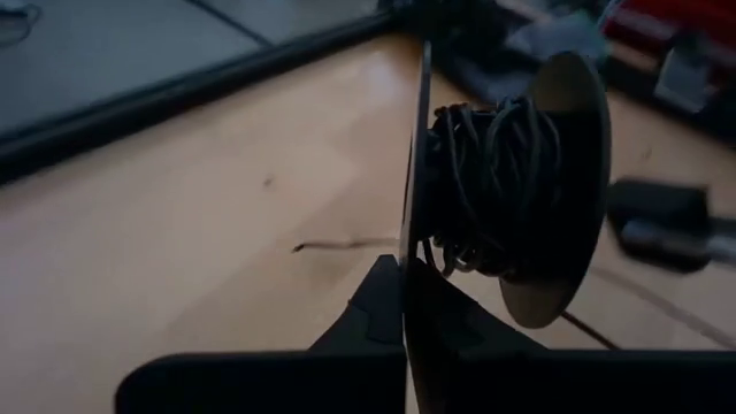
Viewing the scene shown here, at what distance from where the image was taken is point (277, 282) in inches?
7.89

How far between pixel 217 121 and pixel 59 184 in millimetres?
106

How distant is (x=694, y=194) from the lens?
0.15 m

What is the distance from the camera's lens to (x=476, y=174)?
0.271ft

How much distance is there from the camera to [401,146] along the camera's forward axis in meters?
0.30

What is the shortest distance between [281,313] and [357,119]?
7.22 inches

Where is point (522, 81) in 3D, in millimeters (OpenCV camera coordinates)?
(154, -130, 374)

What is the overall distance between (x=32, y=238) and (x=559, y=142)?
0.794 feet

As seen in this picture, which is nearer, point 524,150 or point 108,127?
point 524,150

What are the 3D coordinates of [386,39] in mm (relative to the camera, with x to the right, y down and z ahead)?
(19, -198, 432)

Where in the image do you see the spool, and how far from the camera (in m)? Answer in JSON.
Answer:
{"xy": [506, 190], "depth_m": 0.081}

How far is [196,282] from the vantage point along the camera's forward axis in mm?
191

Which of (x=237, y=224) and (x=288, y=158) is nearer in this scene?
(x=237, y=224)

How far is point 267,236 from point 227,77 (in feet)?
0.49

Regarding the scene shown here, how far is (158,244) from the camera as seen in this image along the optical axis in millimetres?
201

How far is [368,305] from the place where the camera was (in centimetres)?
7.4

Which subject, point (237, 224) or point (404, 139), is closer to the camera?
point (237, 224)

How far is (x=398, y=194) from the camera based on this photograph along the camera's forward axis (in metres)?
0.26
